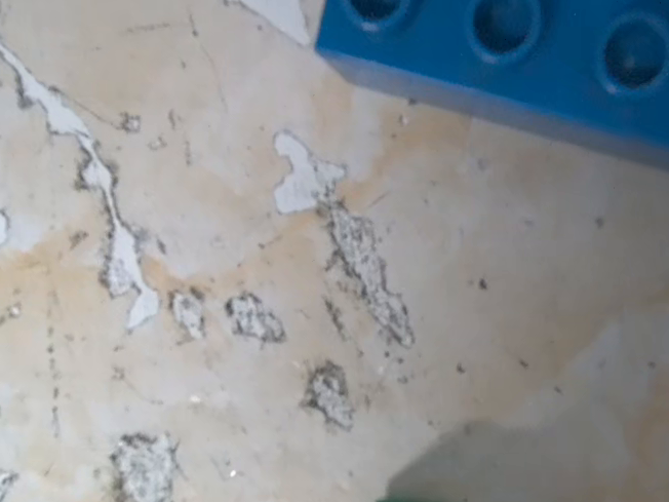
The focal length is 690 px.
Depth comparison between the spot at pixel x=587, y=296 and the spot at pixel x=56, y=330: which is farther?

the spot at pixel x=56, y=330

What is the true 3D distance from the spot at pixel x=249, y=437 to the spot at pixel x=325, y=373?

1.7 centimeters

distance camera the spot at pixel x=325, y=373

11.3 centimeters

